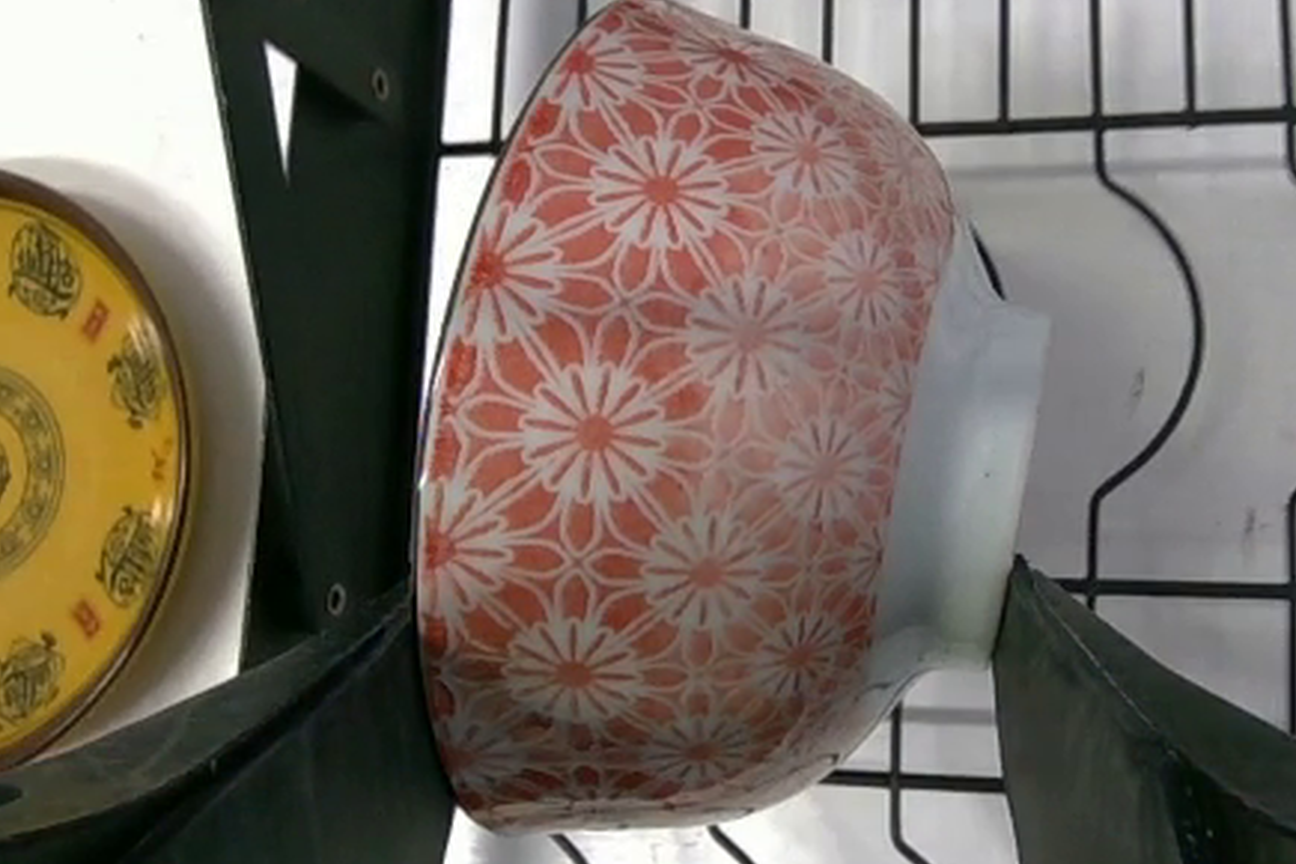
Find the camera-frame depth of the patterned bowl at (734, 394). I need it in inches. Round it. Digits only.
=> 4
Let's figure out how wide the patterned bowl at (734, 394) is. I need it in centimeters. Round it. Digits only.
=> 6
